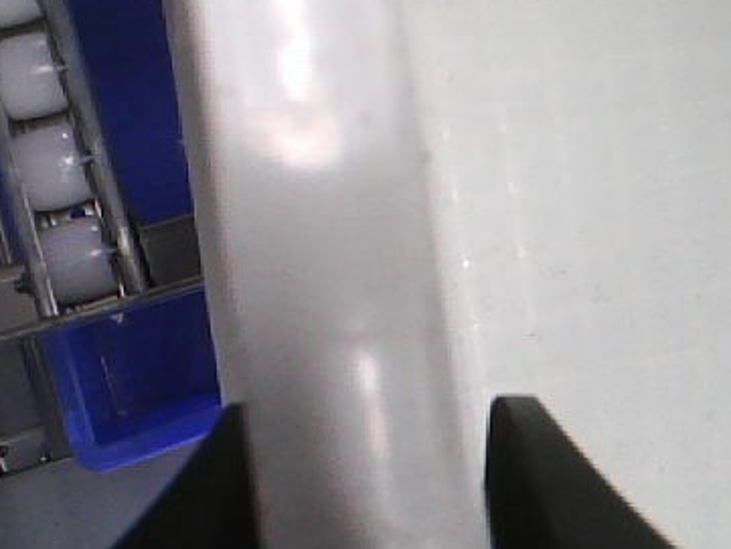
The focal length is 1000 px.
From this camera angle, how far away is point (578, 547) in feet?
0.283

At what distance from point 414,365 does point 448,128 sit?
0.220m

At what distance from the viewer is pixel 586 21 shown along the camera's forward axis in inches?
11.82

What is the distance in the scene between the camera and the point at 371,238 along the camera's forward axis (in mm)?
82

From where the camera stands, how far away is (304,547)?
3.39 inches

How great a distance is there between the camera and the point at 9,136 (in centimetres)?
37.7

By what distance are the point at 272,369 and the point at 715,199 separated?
25.0 centimetres

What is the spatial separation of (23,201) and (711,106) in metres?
0.248

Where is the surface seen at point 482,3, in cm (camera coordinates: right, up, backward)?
(3.5, 8.1, -29.5)

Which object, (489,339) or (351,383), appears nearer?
(351,383)

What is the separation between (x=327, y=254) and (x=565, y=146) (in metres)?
0.229

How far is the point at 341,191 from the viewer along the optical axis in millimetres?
82

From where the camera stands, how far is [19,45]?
0.378 metres

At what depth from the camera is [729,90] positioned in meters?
0.307

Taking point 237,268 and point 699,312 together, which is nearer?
point 237,268

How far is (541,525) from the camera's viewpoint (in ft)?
0.306

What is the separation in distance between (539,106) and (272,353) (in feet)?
0.757

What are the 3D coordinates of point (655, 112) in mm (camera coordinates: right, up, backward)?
(89, 50, -303)

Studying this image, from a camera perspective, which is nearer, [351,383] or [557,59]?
[351,383]

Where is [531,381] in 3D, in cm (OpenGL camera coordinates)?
(4.9, -3.1, -29.6)
